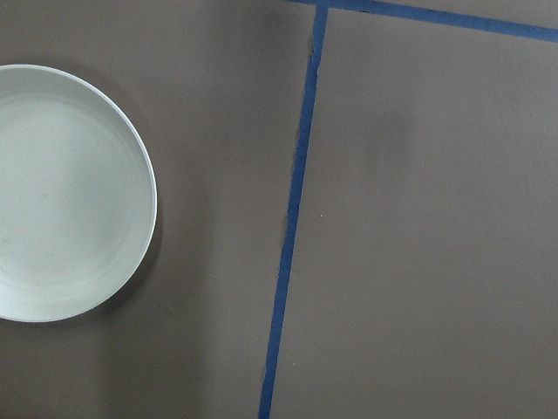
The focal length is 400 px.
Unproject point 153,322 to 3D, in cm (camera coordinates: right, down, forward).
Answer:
(-11.1, 10.1, 35.5)

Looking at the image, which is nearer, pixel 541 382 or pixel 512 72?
pixel 512 72

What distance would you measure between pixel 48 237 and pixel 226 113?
18.4 centimetres

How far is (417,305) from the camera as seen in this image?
354mm

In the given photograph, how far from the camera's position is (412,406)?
1.187 ft

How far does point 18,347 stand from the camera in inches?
14.12

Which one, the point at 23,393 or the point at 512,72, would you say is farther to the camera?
the point at 23,393

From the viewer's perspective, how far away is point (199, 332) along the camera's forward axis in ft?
1.165

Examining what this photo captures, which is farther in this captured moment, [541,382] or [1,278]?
[541,382]

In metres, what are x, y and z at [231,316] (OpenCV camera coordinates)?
(-0.043, 0.095, 0.354)

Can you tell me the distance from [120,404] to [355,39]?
1.235 ft

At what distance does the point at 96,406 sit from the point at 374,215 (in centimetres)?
30.1

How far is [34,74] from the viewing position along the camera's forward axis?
315 millimetres

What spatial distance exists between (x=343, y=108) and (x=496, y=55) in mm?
133

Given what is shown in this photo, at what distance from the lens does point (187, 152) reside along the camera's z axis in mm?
342

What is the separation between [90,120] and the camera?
33.0 cm

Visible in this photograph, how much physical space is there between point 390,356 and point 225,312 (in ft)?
0.496

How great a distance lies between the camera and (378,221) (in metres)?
0.347

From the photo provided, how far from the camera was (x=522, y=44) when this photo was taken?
13.07 inches

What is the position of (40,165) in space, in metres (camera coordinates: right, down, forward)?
(-0.200, -0.036, 0.336)

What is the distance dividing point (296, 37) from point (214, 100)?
84mm
